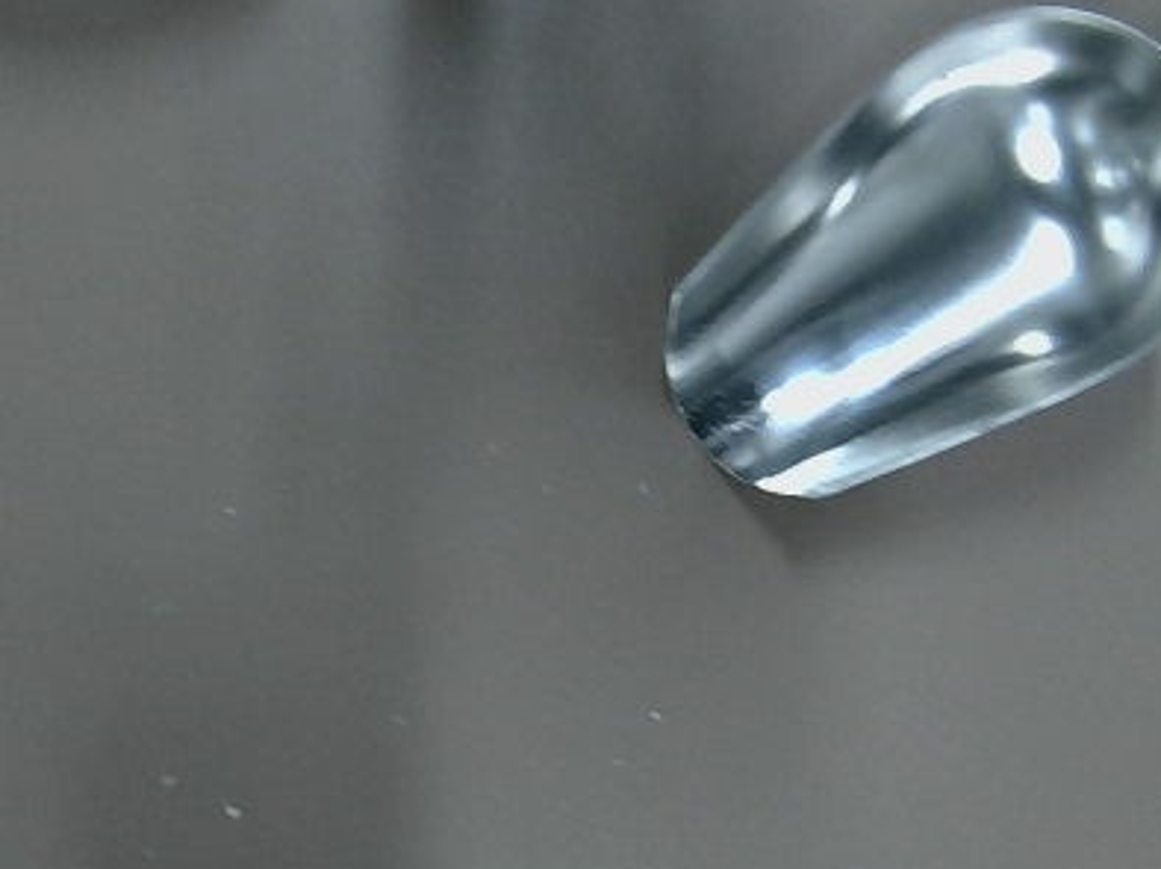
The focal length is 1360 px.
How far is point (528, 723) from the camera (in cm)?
37.3
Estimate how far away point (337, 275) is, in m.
0.38
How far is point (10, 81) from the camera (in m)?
0.39
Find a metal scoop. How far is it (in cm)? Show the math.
Pixel: (947, 254)
Opposite edges: (1013, 13), (1154, 347)
Apparent size = √((1154 − 1013)² + (347 − 13)²) = 363 px
Real size ≈ 9.4 cm
Depth = focal length × real size / apparent size = 1360 × 9.4 / 363 = 35.2 cm
